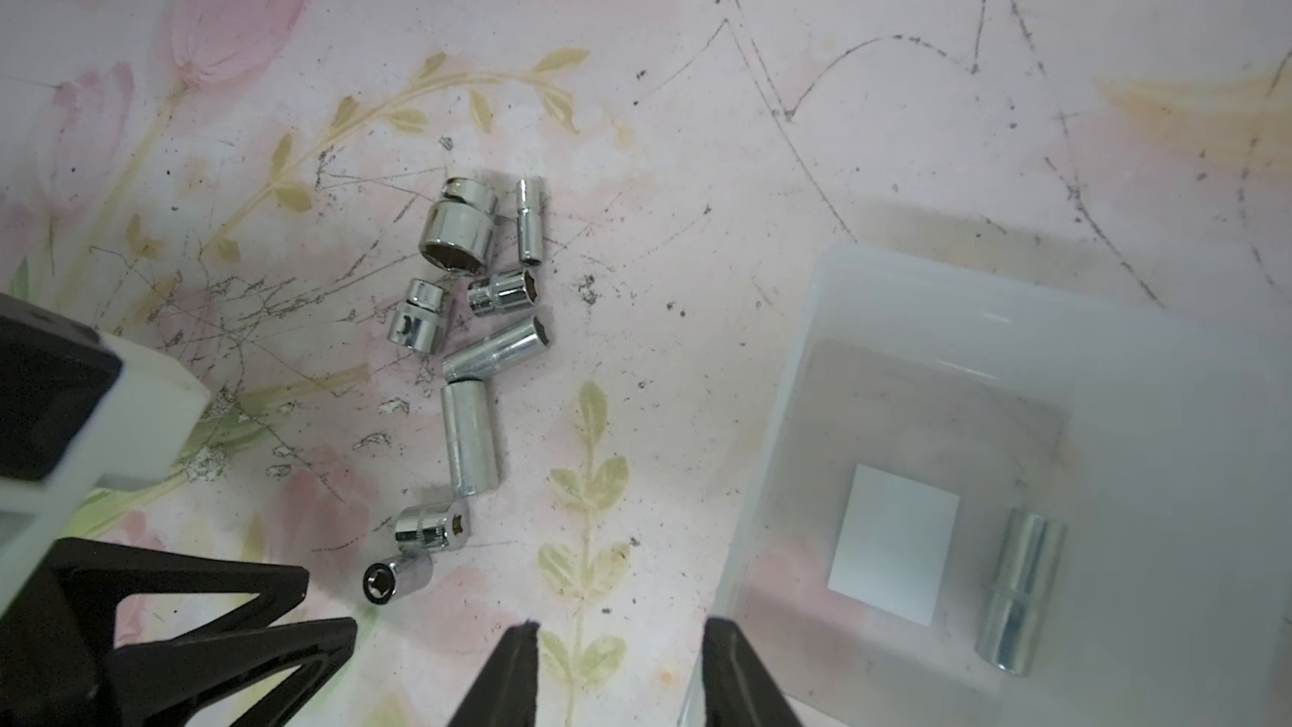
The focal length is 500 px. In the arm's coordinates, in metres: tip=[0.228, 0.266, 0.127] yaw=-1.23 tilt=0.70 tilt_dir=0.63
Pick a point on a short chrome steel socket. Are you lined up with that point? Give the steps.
Short chrome steel socket: at (505, 292)
Spot straight below the gripper: (683, 557)
Error right in the image ≈ -0.075 m
Error up in the image ≈ 0.105 m
Image right, in the arm's axes = (cos(yaw), sin(yaw)) = (cos(-1.23), sin(-1.23)) = (0.334, -0.942)
Image up, in the arm's axes = (-sin(yaw), cos(yaw)) = (0.942, 0.334)
Move = error right × image right + error up × image up = -0.075 × (0.334, -0.942) + 0.105 × (0.942, 0.334) = (0.074, 0.106) m
New position = tip + move = (0.228, 0.266) + (0.074, 0.106) = (0.302, 0.372) m
Distance to move = √(0.074² + 0.106²) = 0.129 m
Lined up (within 0.02 m)? 0.129 ≥ 0.02, so no
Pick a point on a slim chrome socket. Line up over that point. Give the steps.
Slim chrome socket: at (520, 342)
Spot straight below the gripper: (683, 557)
Error right in the image ≈ -0.068 m
Error up in the image ≈ 0.084 m
Image right, in the arm's axes = (cos(yaw), sin(yaw)) = (cos(-1.23), sin(-1.23)) = (0.334, -0.942)
Image up, in the arm's axes = (-sin(yaw), cos(yaw)) = (0.942, 0.334)
Move = error right × image right + error up × image up = -0.068 × (0.334, -0.942) + 0.084 × (0.942, 0.334) = (0.056, 0.092) m
New position = tip + move = (0.228, 0.266) + (0.056, 0.092) = (0.284, 0.358) m
Distance to move = √(0.056² + 0.092²) = 0.108 m
Lined up to begin with (within 0.02 m)? 0.108 ≥ 0.02, so no
